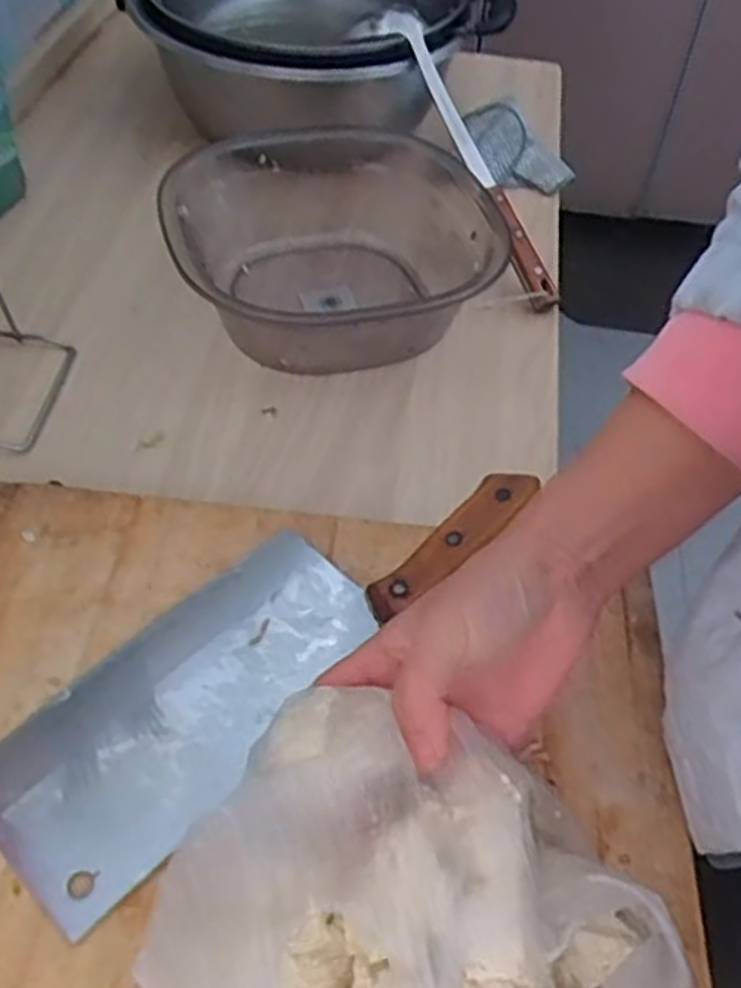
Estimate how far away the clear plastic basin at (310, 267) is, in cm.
62.1
